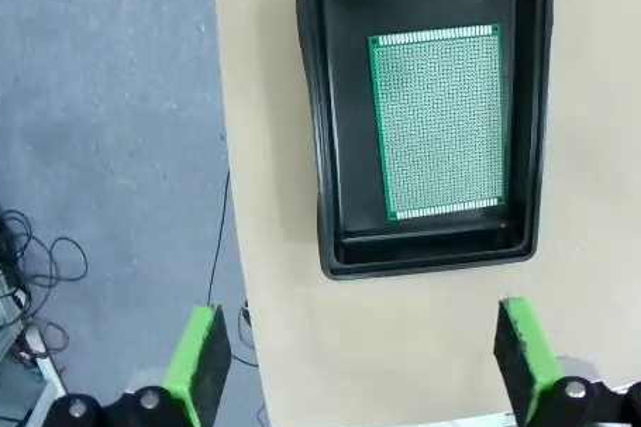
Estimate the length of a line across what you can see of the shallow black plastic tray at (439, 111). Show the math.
Physical size ≈ 13.2 cm
Edges: (313, 119), (544, 105)
Size in the image = sqrt((544 - 313)^2 + (119 - 105)^2) = 231 px
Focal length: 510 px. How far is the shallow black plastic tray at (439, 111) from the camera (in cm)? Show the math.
Distance from the camera = focal length * physical size / size in the image = 510 * 13.2 / 231 = 29.1 cm
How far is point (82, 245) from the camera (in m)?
1.27
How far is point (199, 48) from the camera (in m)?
1.12
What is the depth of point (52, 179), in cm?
119.8
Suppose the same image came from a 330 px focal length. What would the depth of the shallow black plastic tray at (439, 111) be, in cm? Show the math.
Distance from the camera = focal length * physical size / size in the image = 330 * 13.2 / 231 = 18.9 cm
